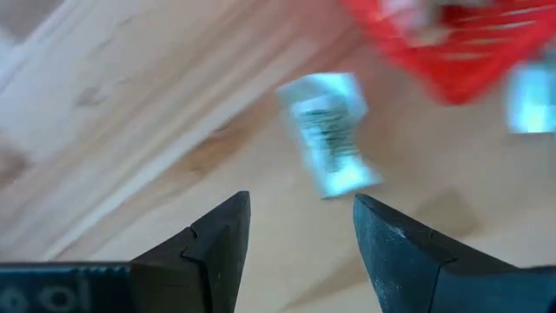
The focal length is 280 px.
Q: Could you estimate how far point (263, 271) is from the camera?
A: 15.7 centimetres
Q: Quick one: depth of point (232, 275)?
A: 8.6 centimetres
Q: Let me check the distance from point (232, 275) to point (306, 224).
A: 7.0 centimetres
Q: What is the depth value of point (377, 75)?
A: 13.1 centimetres
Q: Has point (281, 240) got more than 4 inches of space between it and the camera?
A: yes
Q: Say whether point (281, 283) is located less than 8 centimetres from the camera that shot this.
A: no
